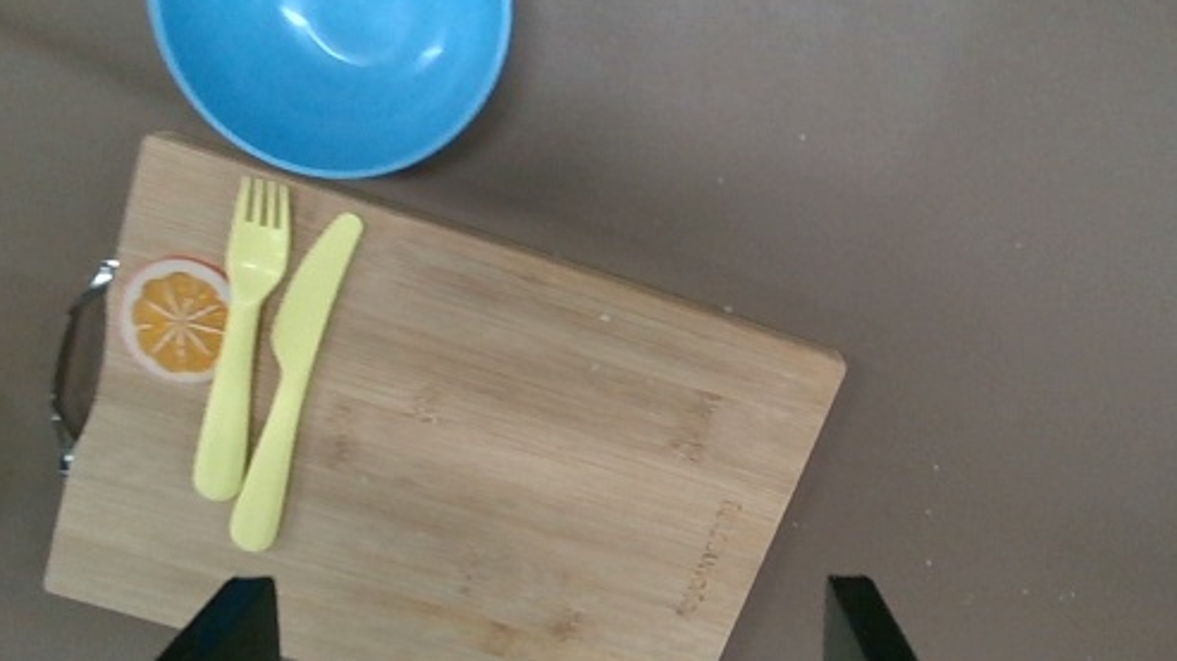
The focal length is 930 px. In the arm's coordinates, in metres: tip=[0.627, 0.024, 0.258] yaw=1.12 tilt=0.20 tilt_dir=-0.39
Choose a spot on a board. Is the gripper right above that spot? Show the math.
Board: at (485, 476)
Where the gripper would land: (581, 215)
Gap right in the picture ~ -0.049 m
Gap up in the picture ~ -0.121 m
Picture right, in the arm's axes = (cos(yaw), sin(yaw)) = (cos(1.12), sin(1.12)) = (0.436, 0.900)
Picture up, in the arm's axes = (-sin(yaw), cos(yaw)) = (-0.900, 0.436)
Move = gap right * picture right + gap up * picture up = -0.049 * (0.436, 0.900) + (-0.121) * (-0.900, 0.436) = (0.088, -0.097) m
Target = tip + move = (0.627, 0.024) + (0.088, -0.097) = (0.715, -0.073) m
Distance to move = sqrt(0.088**2 + (-0.097)**2) = 0.131 m
Lined up (within 0.02 m)? 0.131 >= 0.02, so no
